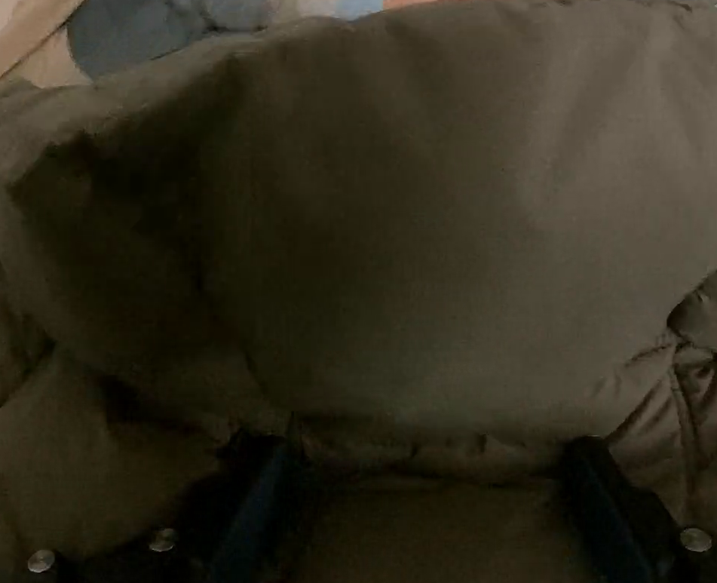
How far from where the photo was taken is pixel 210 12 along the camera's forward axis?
0.331 metres

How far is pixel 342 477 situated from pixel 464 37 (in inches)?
3.97

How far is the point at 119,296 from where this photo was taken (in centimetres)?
9.1

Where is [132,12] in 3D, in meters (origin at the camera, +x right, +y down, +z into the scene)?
(-0.196, -0.230, 0.302)

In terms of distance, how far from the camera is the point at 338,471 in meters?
0.109

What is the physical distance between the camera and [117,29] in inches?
12.05

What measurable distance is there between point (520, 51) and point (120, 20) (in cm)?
37.6

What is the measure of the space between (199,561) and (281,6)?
1.191 feet

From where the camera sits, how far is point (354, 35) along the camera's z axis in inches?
2.96

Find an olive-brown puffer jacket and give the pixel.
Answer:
(431,182)

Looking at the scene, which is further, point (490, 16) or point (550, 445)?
point (550, 445)

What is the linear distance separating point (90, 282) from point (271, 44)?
0.200 feet

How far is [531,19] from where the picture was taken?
7.0 centimetres

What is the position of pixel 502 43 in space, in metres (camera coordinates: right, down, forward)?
(0.023, -0.044, 0.070)

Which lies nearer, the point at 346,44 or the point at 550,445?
the point at 346,44

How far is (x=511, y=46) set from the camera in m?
0.070

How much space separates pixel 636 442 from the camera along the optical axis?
10.1 cm
